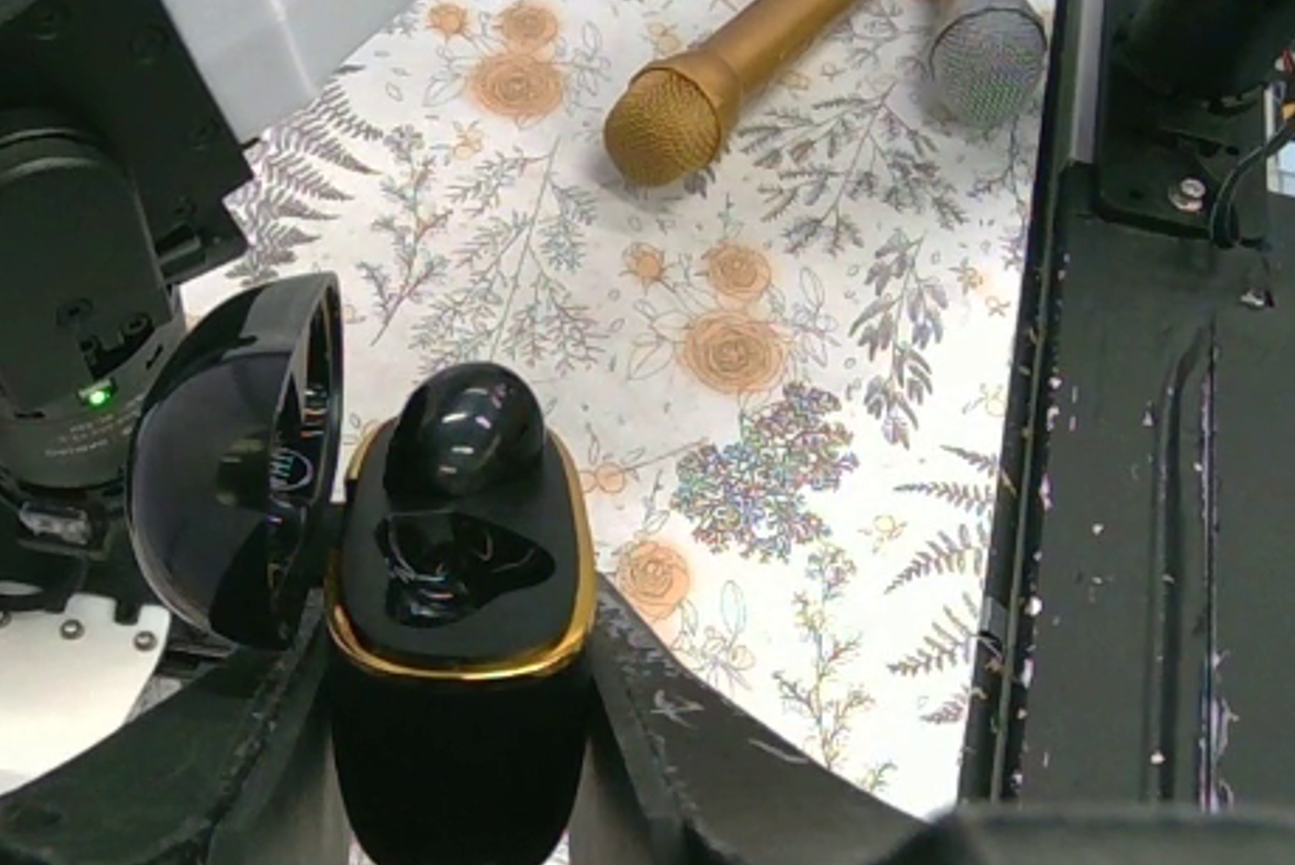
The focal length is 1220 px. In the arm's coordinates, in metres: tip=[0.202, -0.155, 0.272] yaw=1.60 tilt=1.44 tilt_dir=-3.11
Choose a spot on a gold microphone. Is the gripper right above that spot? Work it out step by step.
Gold microphone: pixel (682, 105)
Spot straight below the gripper: (458, 596)
Error right in the picture ≈ 0.081 m
Error up in the picture ≈ 0.320 m
Picture right, in the arm's axes = (cos(yaw), sin(yaw)) = (cos(1.60), sin(1.60)) = (-0.029, 1.000)
Picture up, in the arm's axes = (-sin(yaw), cos(yaw)) = (-1.000, -0.029)
Move = error right * picture right + error up * picture up = 0.081 * (-0.029, 1.000) + 0.320 * (-1.000, -0.029) = (-0.322, 0.072) m
Goal = tip + move = (0.202, -0.155) + (-0.322, 0.072) = (-0.120, -0.083) m
Distance to move = sqrt((-0.322)^2 + 0.072^2) = 0.330 m
Lined up (within 0.02 m)? 0.330 >= 0.02, so no
